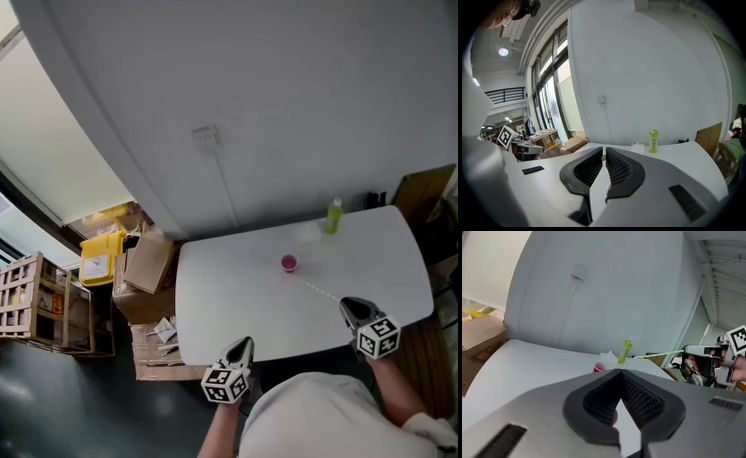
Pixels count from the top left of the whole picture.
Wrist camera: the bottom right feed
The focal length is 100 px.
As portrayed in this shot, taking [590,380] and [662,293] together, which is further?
[662,293]

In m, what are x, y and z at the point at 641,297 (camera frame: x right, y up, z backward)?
(0.331, 0.418, -0.785)

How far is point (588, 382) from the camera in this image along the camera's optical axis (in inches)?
3.55

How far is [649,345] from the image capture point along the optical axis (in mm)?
1206

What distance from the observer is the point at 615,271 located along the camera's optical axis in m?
0.584

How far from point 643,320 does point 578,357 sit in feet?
2.302

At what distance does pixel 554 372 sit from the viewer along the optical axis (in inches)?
18.54

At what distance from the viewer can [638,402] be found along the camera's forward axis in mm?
84

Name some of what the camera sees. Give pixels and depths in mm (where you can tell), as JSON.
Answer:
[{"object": "straw", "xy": [660, 353]}, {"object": "cup", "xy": [600, 367], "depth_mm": 535}]

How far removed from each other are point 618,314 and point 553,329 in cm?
49.3

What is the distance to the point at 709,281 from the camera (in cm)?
113.5

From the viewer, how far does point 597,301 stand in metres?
0.659

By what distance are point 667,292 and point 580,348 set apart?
42.21 inches

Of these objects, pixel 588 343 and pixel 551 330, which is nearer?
pixel 551 330

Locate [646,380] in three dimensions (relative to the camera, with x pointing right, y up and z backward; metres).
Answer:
(0.038, -0.035, -0.088)

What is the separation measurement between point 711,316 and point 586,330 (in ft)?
16.427

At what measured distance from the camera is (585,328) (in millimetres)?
731

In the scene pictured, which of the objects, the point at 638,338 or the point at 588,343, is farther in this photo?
the point at 638,338
